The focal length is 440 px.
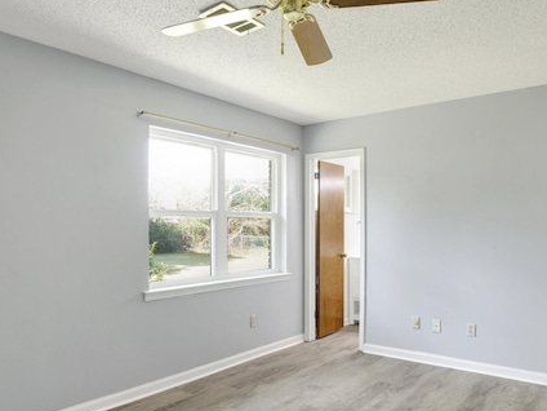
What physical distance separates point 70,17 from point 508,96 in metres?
3.40

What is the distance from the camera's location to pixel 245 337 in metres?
4.08

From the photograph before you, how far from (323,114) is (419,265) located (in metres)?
1.76

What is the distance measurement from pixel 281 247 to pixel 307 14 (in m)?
3.03

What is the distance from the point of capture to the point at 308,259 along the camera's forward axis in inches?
194

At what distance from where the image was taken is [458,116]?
407 centimetres

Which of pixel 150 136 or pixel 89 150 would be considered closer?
pixel 89 150

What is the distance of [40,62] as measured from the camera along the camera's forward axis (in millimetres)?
2694

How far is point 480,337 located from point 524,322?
0.37 meters

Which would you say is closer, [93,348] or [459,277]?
[93,348]

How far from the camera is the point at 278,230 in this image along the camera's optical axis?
471 centimetres

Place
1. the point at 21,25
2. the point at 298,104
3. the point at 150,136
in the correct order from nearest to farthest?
1. the point at 21,25
2. the point at 150,136
3. the point at 298,104

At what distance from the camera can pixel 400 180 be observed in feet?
14.3

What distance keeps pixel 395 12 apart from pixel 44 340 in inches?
110

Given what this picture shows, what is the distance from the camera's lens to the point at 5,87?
252 centimetres

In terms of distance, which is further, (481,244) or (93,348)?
(481,244)

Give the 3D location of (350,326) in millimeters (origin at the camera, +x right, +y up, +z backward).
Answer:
(984, -1565, -5652)

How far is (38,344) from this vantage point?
2573 mm

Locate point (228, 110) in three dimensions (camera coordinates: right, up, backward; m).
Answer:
(-0.42, 0.87, -4.07)

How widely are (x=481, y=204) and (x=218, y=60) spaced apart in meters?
2.56

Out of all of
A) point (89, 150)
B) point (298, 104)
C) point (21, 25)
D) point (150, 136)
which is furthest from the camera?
point (298, 104)

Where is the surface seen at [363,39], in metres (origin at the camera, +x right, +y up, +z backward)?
(0.54, 1.00, -2.75)

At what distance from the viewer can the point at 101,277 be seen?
9.63 feet
